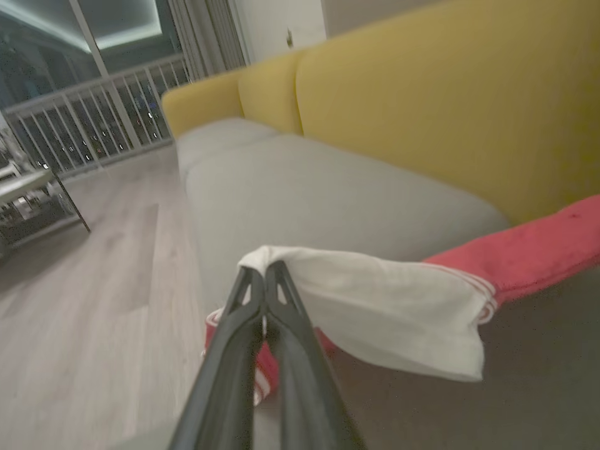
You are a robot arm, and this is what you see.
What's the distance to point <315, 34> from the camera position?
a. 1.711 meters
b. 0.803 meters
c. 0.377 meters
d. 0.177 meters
a.
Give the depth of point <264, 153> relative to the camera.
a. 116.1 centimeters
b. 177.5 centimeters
a.
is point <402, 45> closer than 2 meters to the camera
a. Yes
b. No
a.
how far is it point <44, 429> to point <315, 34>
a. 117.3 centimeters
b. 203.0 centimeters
b.
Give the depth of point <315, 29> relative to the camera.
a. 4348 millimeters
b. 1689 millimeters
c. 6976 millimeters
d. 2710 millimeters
b.
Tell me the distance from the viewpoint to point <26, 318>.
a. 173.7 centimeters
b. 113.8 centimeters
b.
